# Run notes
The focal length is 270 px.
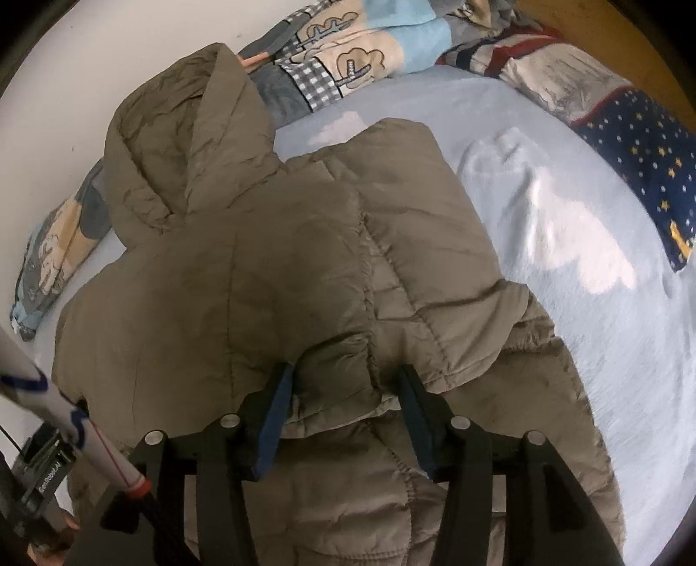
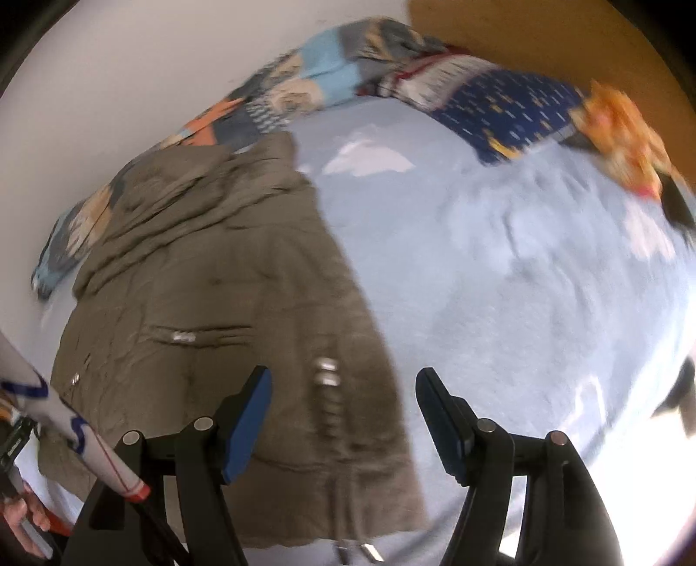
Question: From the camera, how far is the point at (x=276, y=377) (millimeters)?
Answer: Approximately 153 mm.

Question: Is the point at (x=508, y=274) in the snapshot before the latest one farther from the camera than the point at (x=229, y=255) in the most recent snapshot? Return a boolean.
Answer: False

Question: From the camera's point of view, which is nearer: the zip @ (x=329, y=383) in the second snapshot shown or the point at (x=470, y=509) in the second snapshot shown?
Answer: The point at (x=470, y=509) in the second snapshot shown.

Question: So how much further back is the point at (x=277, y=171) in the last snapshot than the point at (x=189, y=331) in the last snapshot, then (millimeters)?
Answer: Approximately 132 mm.

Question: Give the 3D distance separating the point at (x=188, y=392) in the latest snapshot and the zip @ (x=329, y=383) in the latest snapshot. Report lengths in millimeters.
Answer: Approximately 108 mm.

